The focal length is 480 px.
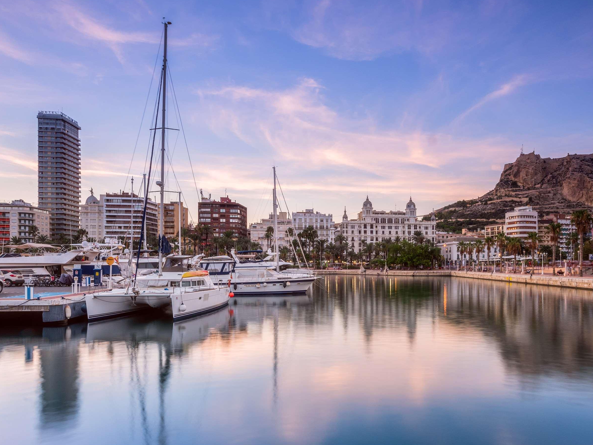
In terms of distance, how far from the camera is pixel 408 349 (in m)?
21.6

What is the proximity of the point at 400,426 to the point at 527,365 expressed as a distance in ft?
28.6

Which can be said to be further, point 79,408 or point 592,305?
point 592,305

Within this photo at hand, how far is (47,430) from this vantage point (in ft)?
40.3

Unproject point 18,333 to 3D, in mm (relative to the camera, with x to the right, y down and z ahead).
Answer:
(-14443, 5862, 26342)

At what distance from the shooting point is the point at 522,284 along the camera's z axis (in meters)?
70.8

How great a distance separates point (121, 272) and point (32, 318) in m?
11.2

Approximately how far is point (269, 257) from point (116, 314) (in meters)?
32.5

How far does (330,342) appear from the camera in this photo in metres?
23.9

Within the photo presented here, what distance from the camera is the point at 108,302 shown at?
29948mm

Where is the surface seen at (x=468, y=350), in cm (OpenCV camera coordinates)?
(788, 586, 2090)

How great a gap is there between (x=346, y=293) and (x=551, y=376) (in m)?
42.4

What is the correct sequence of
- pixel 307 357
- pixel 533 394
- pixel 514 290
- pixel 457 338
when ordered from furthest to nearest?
1. pixel 514 290
2. pixel 457 338
3. pixel 307 357
4. pixel 533 394

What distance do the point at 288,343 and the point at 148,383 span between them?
8568mm

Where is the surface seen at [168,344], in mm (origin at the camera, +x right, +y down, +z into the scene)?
(-6104, 5899, 23505)

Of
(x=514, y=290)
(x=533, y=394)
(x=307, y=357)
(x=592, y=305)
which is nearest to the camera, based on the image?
(x=533, y=394)

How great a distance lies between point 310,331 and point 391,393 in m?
13.5

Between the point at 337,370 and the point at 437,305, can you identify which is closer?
the point at 337,370

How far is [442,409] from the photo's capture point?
41.9ft

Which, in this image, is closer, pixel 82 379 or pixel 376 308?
pixel 82 379

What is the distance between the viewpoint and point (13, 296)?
30.0 metres

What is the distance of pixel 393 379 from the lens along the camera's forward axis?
629 inches

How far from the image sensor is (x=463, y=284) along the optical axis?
76904mm
